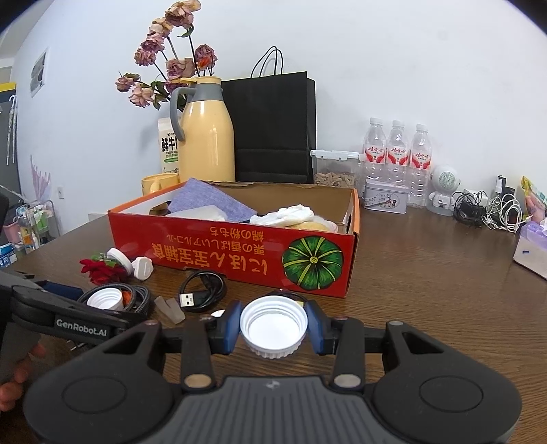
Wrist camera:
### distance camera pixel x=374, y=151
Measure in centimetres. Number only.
58.8

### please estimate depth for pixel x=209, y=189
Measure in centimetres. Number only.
44.2

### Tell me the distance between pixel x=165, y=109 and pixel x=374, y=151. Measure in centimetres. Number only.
73.3

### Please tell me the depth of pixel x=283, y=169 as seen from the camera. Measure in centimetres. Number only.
62.2

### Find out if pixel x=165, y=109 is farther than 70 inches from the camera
no

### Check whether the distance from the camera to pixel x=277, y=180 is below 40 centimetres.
no

